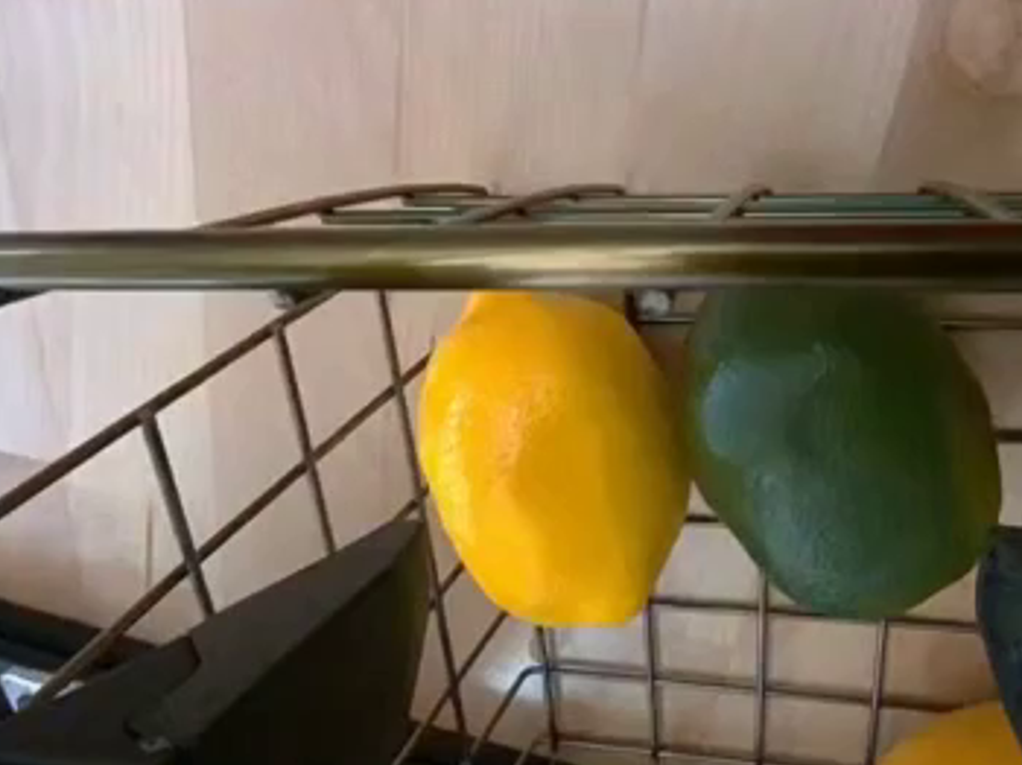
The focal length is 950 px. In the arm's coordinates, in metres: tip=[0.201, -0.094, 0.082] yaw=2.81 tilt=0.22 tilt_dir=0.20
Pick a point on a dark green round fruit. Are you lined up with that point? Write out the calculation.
Dark green round fruit: at (842, 454)
Where the gripper would land: (712, 375)
Offset right in the image: about 0.022 m
Offset up in the image: about -0.009 m
Image right, in the arm's axes = (cos(yaw), sin(yaw)) = (cos(2.81), sin(2.81)) = (-0.946, 0.326)
Image up, in the arm's axes = (-sin(yaw), cos(yaw)) = (-0.326, -0.946)
Move = offset right * image right + offset up * image up = 0.022 * (-0.946, 0.326) + (-0.009) * (-0.326, -0.946) = (-0.018, 0.016) m
Target = tip + move = (0.201, -0.094) + (-0.018, 0.016) = (0.183, -0.078) m
Distance to move = sqrt((-0.018)^2 + 0.016^2) = 0.024 m
Lined up (within 0.02 m)? 0.024 >= 0.02, so no
